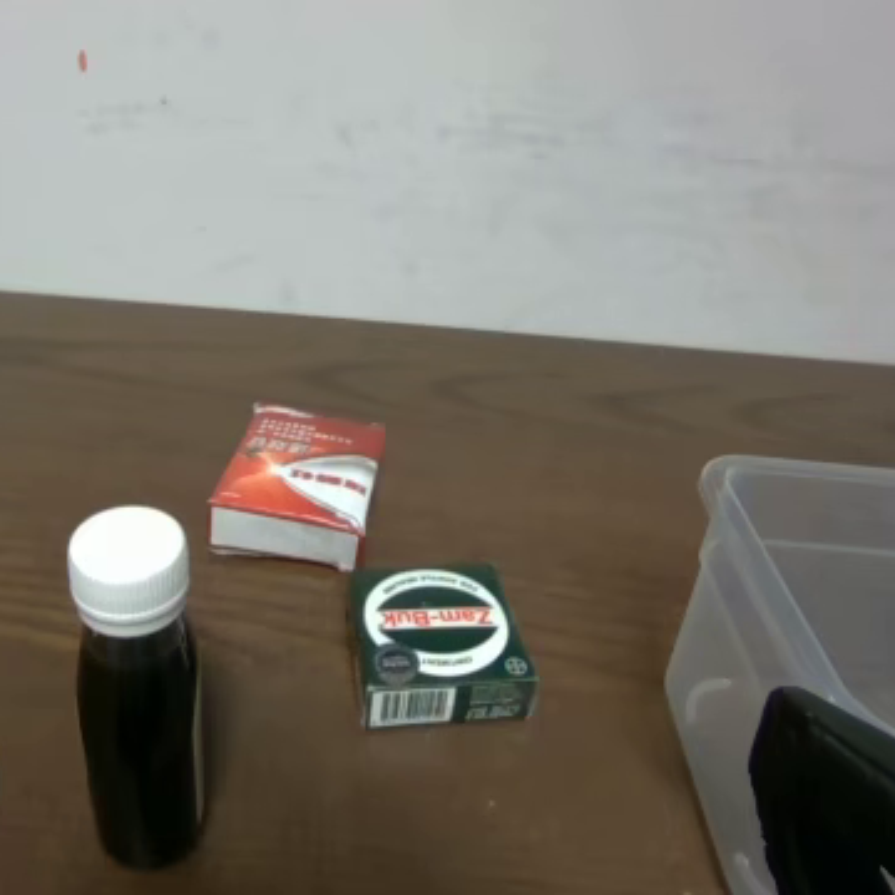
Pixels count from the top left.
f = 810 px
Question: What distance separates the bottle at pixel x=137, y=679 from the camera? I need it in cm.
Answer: Depth: 20.8 centimetres.

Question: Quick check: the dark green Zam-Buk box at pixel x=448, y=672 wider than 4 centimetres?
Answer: Yes

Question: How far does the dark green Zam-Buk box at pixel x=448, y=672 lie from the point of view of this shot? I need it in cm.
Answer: Somewhere near 29.0 centimetres.

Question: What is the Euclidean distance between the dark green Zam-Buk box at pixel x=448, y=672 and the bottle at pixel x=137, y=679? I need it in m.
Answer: 0.124 metres or so.

